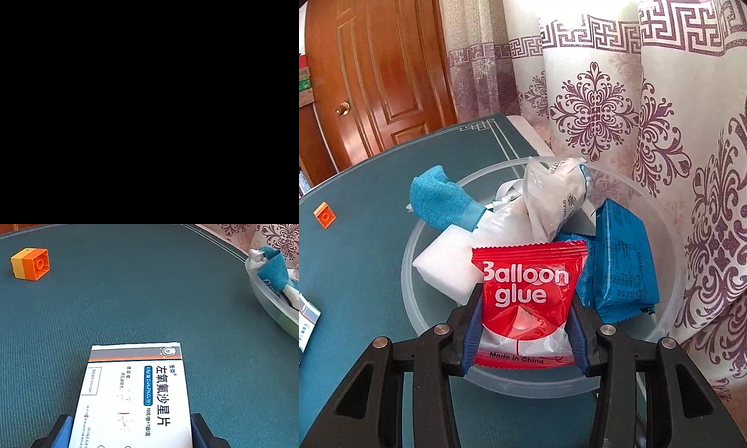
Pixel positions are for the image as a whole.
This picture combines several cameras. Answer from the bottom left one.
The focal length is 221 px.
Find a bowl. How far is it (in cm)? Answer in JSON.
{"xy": [291, 324], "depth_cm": 19.2}
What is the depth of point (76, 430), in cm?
11.0
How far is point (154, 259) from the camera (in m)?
0.302
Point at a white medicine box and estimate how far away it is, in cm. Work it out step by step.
Pixel: (134, 423)
Opposite edges: (73, 423), (190, 423)
Apparent size = 190 - 73 = 117 px
Actual size: about 6.2 cm
Distance = focal length * actual size / apparent size = 221 * 6.2 / 117 = 11.7 cm
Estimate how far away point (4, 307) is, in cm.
21.0
